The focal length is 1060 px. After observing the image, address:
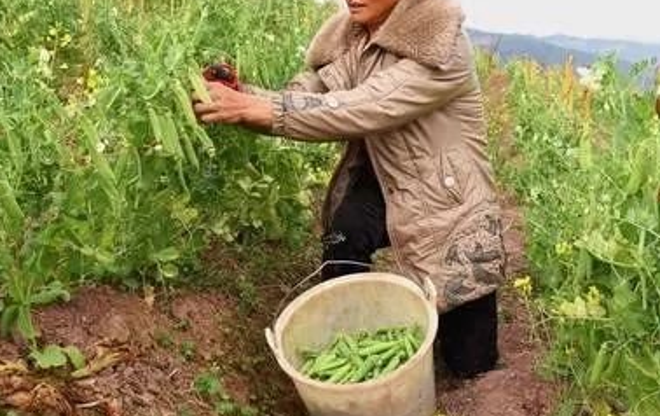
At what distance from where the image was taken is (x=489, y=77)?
8.10m

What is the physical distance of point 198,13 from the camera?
3372mm

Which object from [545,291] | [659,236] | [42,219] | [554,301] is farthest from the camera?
[545,291]

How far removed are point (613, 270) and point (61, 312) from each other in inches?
51.3

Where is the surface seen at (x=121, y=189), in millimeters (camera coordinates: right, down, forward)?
(-477, -42, 2411)

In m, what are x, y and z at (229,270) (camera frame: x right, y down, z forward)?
(-0.31, 0.19, 3.31)

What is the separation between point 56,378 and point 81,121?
611 millimetres

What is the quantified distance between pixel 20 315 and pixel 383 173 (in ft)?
3.95

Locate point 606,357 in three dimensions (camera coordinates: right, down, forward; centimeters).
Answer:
(64, 35, 251)

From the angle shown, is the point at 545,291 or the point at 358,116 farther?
the point at 545,291

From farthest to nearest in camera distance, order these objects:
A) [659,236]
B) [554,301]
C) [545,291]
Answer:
[545,291]
[554,301]
[659,236]

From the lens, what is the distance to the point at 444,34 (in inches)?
115

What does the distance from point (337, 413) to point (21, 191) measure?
983mm

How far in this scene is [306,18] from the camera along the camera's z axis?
544 cm

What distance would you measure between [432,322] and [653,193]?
0.78 m

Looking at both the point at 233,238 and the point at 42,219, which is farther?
the point at 233,238

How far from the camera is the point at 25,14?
177 inches

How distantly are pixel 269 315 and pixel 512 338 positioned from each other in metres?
0.82

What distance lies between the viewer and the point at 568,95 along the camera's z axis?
6386 mm

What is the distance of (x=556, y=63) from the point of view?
9381 millimetres

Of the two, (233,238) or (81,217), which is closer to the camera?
(81,217)

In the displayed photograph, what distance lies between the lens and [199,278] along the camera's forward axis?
10.3 ft

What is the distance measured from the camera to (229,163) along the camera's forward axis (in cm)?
305
